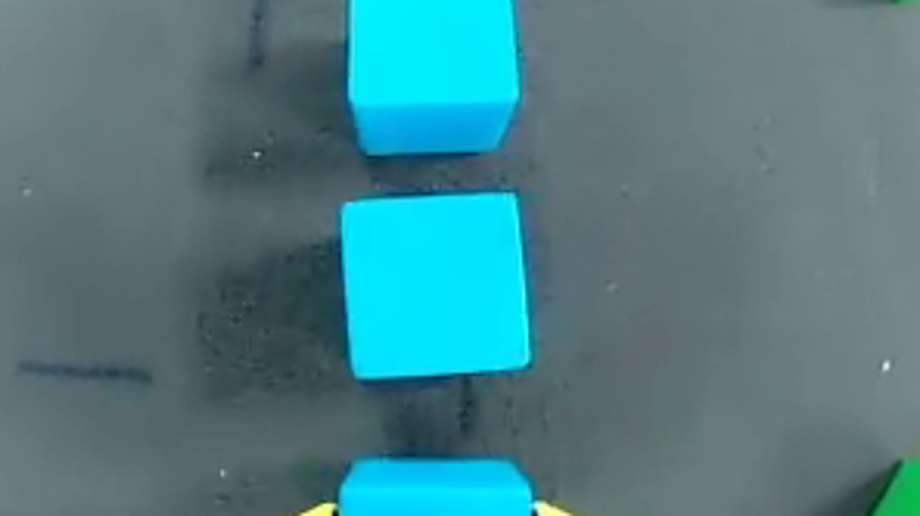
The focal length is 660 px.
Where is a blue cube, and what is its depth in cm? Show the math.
Pixel: (436, 79)
Opposite edges: (349, 59), (517, 59)
Apparent size = 517 − 349 = 168 px
Actual size ≈ 3.0 cm
Distance from the camera = focal length × actual size / apparent size = 660 × 3.0 / 168 = 11.8 cm
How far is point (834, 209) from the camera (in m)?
0.143
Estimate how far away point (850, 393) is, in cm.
13.7
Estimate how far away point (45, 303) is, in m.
0.133
